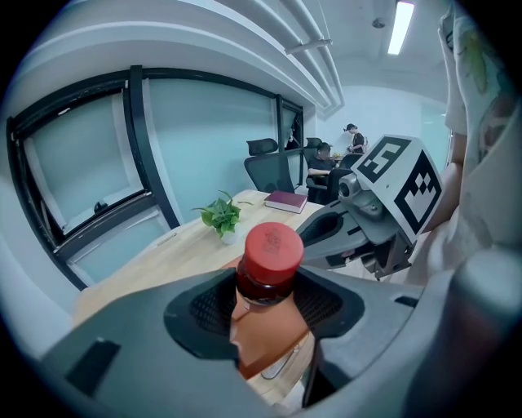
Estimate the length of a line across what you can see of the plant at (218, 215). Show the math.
Actual size ≈ 12.3 cm
Endpoints: (207, 224), (233, 205)
Apparent size = sqrt((233 - 207)^2 + (224 - 205)^2) = 32 px
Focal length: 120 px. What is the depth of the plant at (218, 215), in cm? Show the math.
Distance from the camera = focal length * actual size / apparent size = 120 * 12.3 / 32 = 46.1 cm
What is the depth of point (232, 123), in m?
1.103
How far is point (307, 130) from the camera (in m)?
2.170
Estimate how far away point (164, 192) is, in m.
0.705
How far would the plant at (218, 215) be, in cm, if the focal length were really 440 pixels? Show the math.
Distance from the camera = focal length * actual size / apparent size = 440 * 12.3 / 32 = 169.1 cm
